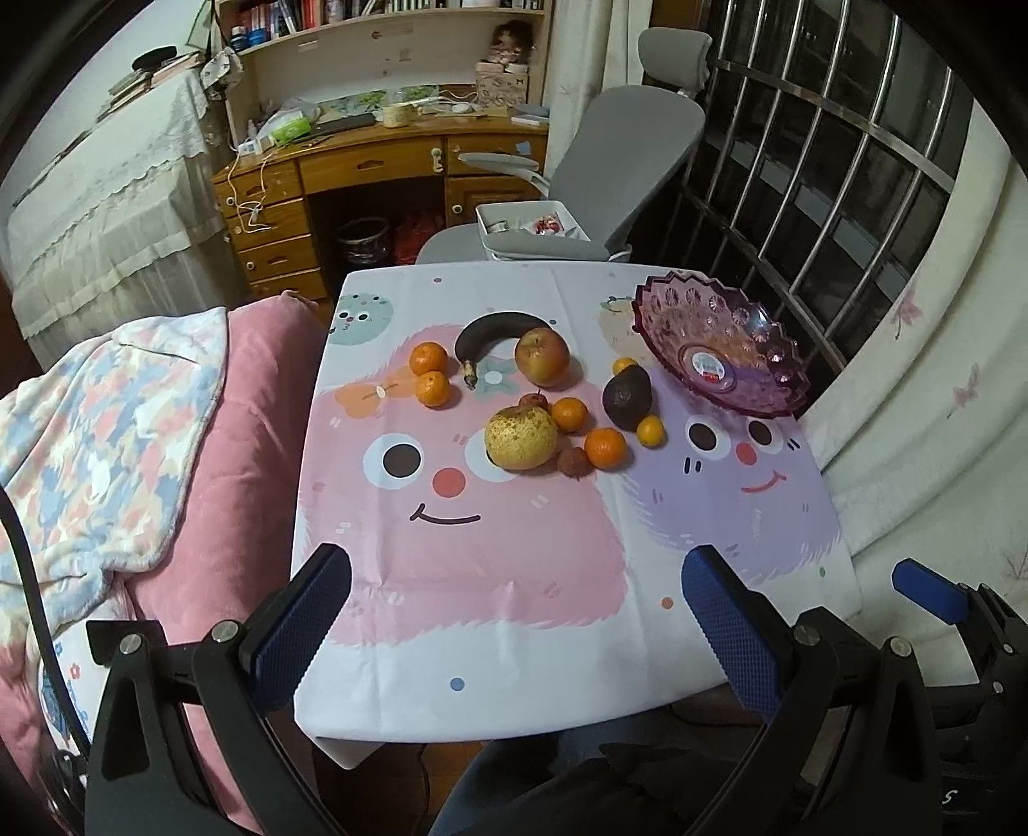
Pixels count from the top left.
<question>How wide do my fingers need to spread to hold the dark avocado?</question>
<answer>Roughly 5.7 centimetres</answer>
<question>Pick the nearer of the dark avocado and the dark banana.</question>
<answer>The dark avocado</answer>
